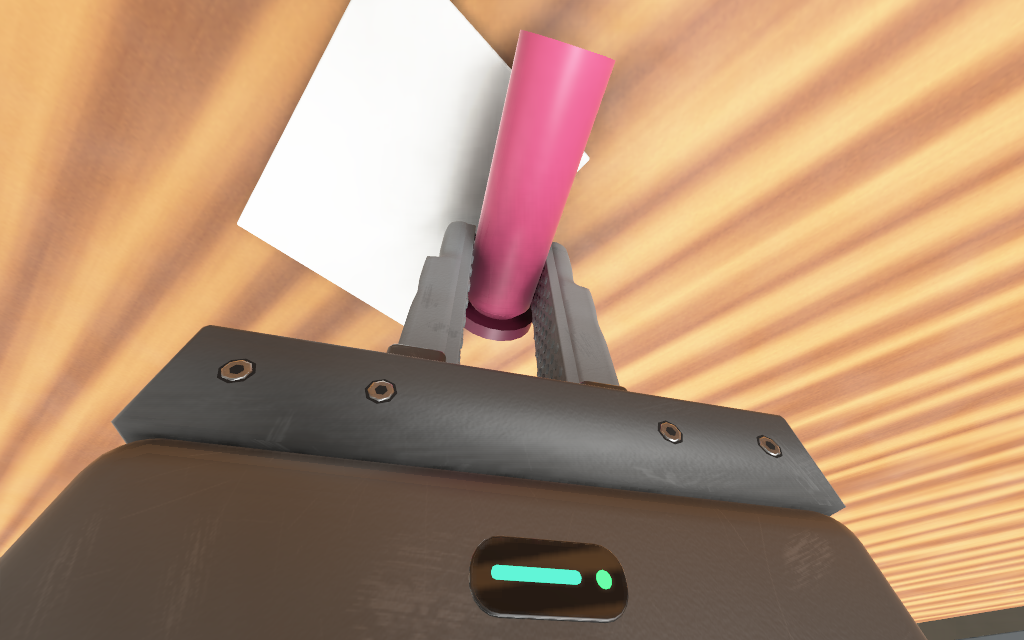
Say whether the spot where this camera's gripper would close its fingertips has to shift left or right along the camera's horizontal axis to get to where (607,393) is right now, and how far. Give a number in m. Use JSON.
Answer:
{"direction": "right", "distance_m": 0.021}

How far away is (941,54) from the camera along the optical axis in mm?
127

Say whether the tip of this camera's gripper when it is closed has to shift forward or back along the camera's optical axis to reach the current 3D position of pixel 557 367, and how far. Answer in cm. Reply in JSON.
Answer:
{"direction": "back", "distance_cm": 5.4}

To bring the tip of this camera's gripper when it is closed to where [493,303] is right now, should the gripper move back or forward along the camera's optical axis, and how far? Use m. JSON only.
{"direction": "back", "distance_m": 0.019}

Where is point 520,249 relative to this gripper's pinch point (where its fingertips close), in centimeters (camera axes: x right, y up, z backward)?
(0.6, -0.4, 3.2)

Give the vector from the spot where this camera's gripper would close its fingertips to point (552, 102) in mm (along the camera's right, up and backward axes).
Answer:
(13, 28, 56)

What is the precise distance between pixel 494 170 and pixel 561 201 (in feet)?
0.072

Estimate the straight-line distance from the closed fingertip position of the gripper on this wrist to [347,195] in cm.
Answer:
6.8

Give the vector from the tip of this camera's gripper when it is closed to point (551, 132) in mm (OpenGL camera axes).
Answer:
(14, 23, 52)

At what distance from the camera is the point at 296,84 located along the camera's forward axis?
13.0 centimetres

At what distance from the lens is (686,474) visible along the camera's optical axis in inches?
2.40

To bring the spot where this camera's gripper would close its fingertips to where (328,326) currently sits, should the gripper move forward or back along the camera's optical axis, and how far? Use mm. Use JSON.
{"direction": "forward", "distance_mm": 48}

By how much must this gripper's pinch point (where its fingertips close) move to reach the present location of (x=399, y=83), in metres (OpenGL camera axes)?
(-0.035, 0.054, 0.023)

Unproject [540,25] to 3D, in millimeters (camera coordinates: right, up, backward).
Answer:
(9, 95, -121)

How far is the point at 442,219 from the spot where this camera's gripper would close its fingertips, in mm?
32

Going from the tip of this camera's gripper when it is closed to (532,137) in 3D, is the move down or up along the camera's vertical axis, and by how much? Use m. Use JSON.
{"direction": "up", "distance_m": 0.022}

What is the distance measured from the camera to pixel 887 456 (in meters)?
0.287

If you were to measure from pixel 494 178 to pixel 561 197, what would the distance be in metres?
0.021

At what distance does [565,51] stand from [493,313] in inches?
3.08

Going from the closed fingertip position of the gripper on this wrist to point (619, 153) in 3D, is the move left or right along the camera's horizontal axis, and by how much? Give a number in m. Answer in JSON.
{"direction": "right", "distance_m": 0.045}
